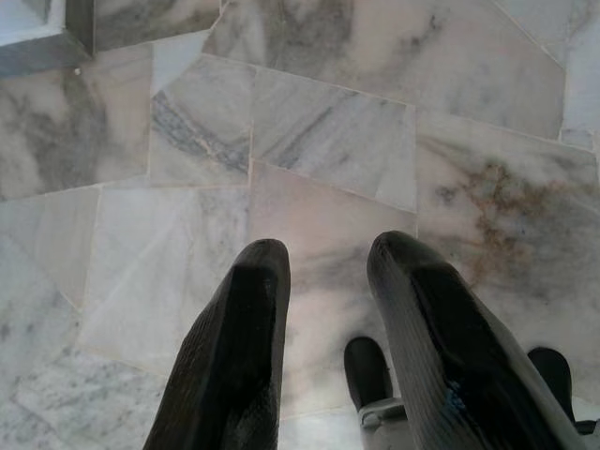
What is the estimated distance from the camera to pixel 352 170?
0.74 m

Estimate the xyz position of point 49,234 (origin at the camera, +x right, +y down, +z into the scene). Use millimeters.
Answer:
(-537, 10, 802)

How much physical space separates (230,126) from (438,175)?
0.43m

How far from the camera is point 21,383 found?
0.75m

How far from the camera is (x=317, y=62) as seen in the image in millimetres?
795

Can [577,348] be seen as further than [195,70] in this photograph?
No

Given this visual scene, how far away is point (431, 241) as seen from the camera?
0.70 metres

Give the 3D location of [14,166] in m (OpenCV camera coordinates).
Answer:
(-0.648, -0.143, 0.850)

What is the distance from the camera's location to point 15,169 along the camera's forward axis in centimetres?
84.9

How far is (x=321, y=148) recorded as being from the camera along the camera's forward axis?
0.76 meters

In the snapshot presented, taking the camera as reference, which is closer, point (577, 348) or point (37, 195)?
point (577, 348)

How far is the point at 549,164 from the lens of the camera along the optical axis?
27.65 inches

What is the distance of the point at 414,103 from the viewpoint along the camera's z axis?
2.470ft

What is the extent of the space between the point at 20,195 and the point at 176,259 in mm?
405

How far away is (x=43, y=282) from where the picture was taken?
0.78m

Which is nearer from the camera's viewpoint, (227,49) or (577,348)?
(577,348)

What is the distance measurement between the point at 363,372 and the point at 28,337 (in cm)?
66.4

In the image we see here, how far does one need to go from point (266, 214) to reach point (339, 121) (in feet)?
0.77

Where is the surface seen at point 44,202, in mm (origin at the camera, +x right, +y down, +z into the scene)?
(-559, -58, 819)

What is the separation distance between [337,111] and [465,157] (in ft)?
0.86

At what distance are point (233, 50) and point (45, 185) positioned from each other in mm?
505
